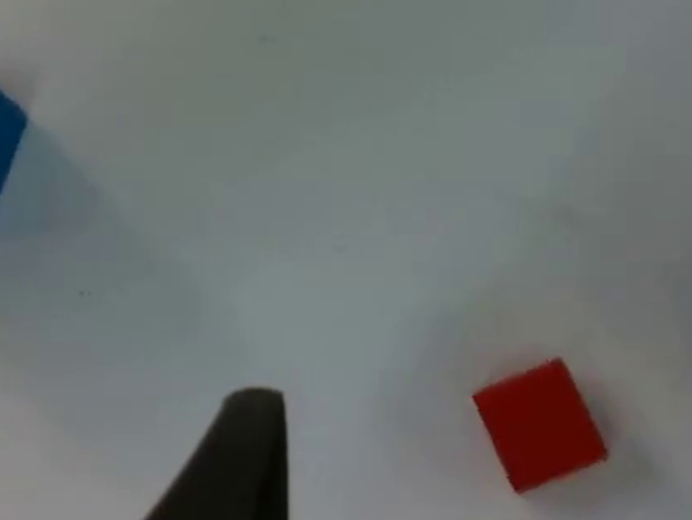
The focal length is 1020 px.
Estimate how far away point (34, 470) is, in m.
0.337
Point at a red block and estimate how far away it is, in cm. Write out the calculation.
Pixel: (542, 430)
Opposite edges: (495, 445), (584, 406)
Apparent size = sqrt((584 - 495)^2 + (445 - 406)^2) = 97 px
True size ≈ 2.8 cm
Distance = focal length * true size / apparent size = 1020 * 2.8 / 97 = 29.4 cm
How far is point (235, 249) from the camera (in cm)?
35.6
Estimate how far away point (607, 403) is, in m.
0.323
